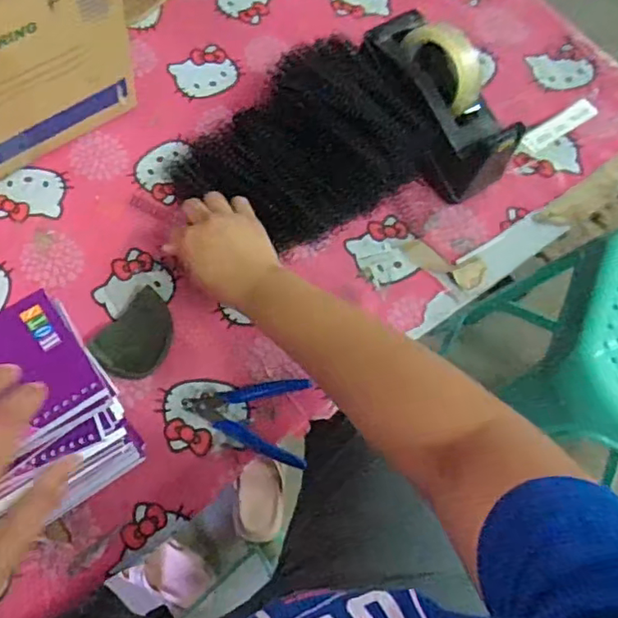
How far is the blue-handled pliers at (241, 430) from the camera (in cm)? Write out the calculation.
Edge pixels: (184, 400), (305, 467)
Real size across the view ~ 13.3 cm
Apparent size = sqrt((305 - 184)**2 + (467 - 400)**2) = 138 px
Focal length ~ 590 px
Distance = focal length * real size / apparent size = 590 * 13.3 / 138 = 56.9 cm
